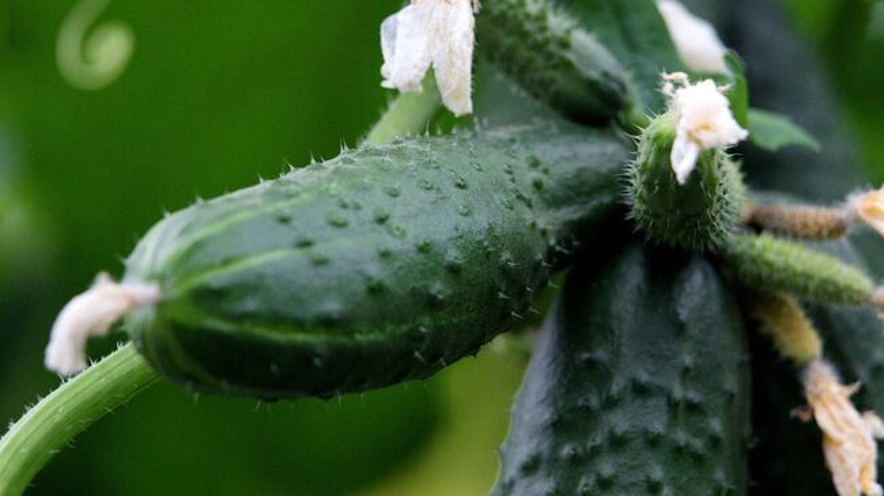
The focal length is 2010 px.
the white flower located at (93, 320) or the fuzzy green bud located at (794, 271) in front	white flower
the spot at pixel (546, 143) or the dark green cucumber located at (370, 260) in front	dark green cucumber located at (370, 260)
the spot at pixel (537, 46) or the spot at pixel (439, 227) in front	spot at pixel (439, 227)
the spot at pixel (401, 173) z distance from camera (centimeters)	36.3
d(the white flower located at (93, 320), the dark green cucumber located at (370, 260)) (centimeters)	5.0
Distance (the fuzzy green bud located at (794, 271), the spot at pixel (401, 173)) (centimeters)	9.0
